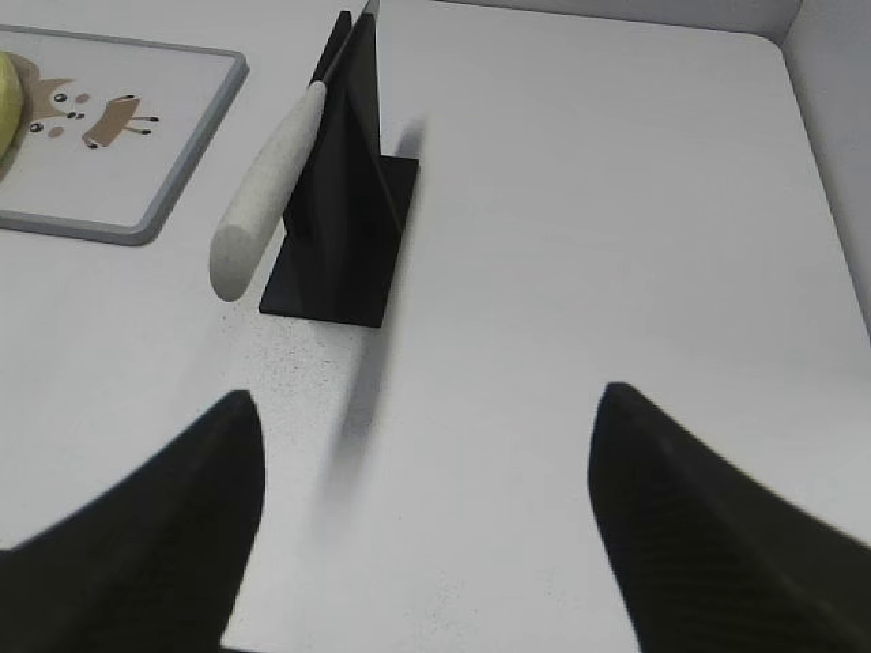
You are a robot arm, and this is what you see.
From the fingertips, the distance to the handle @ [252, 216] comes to 17 centimetres.
